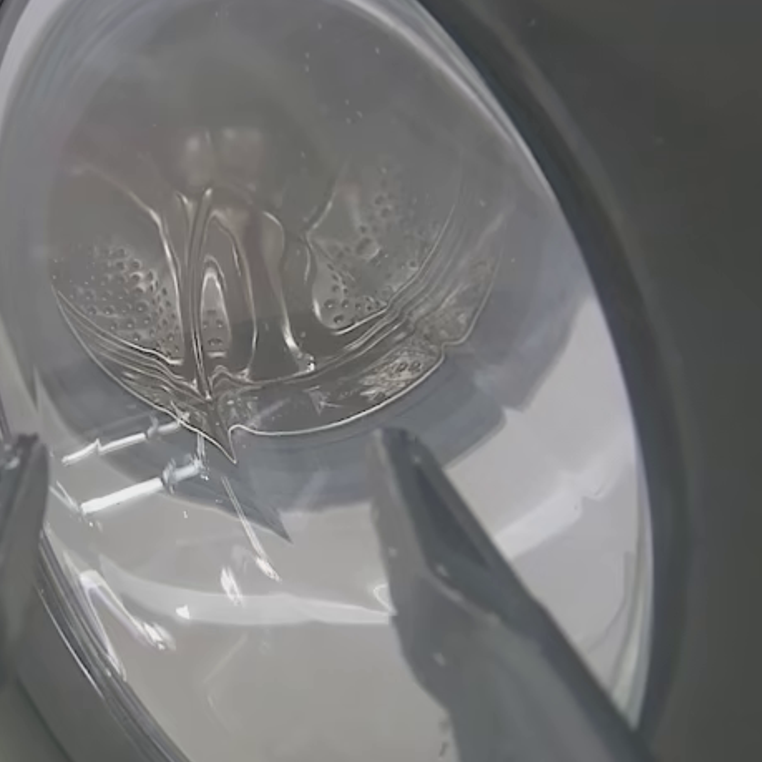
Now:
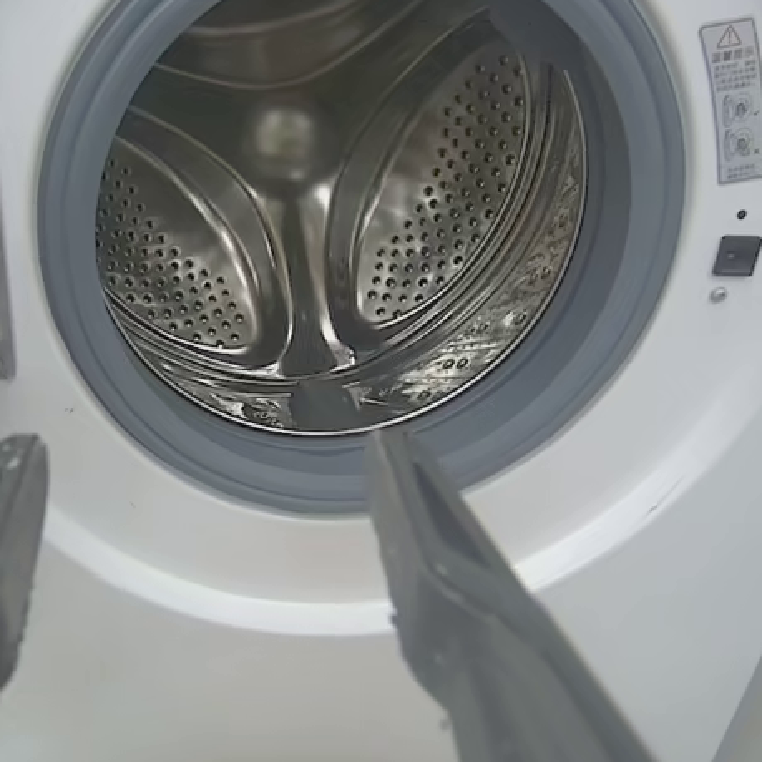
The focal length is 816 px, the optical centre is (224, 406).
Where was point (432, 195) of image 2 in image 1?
[383, 204]
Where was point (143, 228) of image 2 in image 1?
[104, 243]
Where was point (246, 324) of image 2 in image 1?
[206, 332]
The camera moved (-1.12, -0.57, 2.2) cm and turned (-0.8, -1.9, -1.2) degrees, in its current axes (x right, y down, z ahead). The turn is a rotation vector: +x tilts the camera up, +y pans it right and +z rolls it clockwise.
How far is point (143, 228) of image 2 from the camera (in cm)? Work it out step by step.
Same point in image 1: (104, 243)
Lens distortion: small
Without the rotation = (104, 243) rotated by (0.8, 1.9, 1.2) degrees = (135, 230)
Disparity in x = 135 - 143 = -8 px, too small to triangulate
Depth ≈ 79.0 cm
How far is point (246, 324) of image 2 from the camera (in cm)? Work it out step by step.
Same point in image 1: (206, 332)
Lens distortion: small
Without the rotation = (206, 332) rotated by (0.8, 1.9, 1.2) degrees = (235, 320)
Disparity in x = 235 - 246 = -11 px
Pixels from centre = 235 - 224 = 11 px
Depth = (focal length × move right - pixels from centre × move ahead) / disparity = (816 × (-1.12) - 11 × 2.2) / (-11) = (-913.92 - 24.2) / (-11) = -938.12 / (-11) = 85.3 cm
